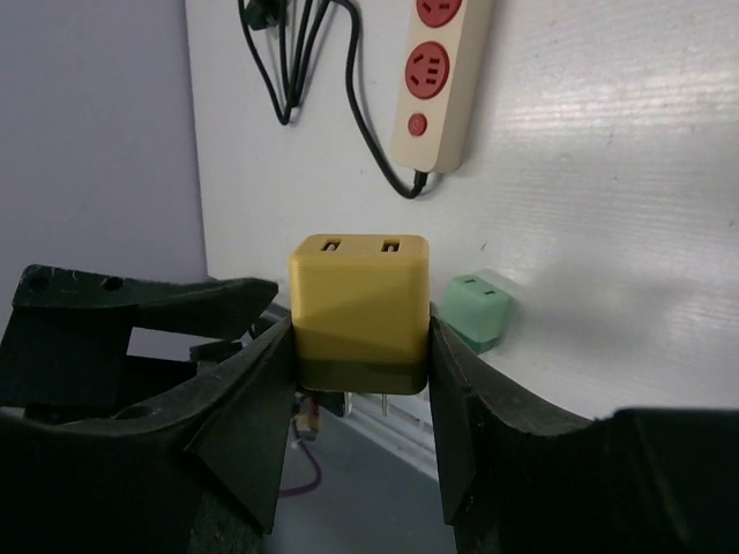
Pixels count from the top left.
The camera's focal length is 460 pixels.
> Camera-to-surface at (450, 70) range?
Roughly 29.2 centimeters
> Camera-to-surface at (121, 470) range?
Roughly 5.1 centimeters
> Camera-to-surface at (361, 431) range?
Roughly 47.3 centimeters
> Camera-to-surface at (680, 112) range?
Roughly 22.4 centimeters
